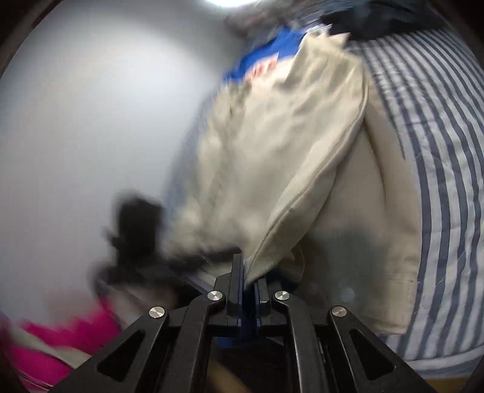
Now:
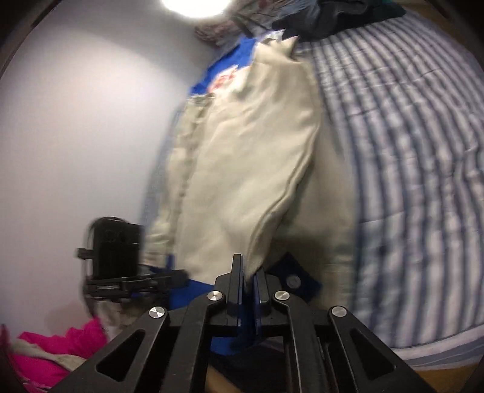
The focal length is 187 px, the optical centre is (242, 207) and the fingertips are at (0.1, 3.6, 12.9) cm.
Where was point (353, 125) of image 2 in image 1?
[414, 132]
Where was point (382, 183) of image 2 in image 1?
[441, 196]
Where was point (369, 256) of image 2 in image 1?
[428, 267]
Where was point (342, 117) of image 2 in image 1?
[403, 122]
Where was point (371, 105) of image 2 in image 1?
[429, 116]
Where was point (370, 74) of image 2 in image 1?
[424, 84]
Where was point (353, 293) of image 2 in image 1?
[414, 304]
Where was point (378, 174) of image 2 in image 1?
[439, 186]
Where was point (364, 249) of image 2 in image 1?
[424, 260]
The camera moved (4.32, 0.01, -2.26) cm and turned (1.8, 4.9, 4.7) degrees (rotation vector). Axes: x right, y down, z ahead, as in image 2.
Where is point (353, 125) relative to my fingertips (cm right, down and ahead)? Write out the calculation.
In image 1: (414, 132)
Lens distortion: too large to triangulate
Depth by eye ≈ 15.7 cm
Right of the camera ≈ 11.7 cm
Down from the camera ≈ -8.7 cm
Offset = (right, down, depth) − fingertips = (11.7, -8.7, 15.7) − (0.1, 3.6, 12.9) = (11.6, -12.3, 2.8) cm
Would the fingertips close on that exact spot? no
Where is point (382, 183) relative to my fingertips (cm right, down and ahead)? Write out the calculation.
In image 1: (441, 196)
Lens distortion: too large to triangulate
Depth by eye ≈ 12.0 cm
Right of the camera ≈ 11.4 cm
Down from the camera ≈ -1.9 cm
Offset = (right, down, depth) − fingertips = (11.4, -1.9, 12.0) − (0.1, 3.6, 12.9) = (11.3, -5.5, -0.9) cm
Would the fingertips close on that exact spot? no
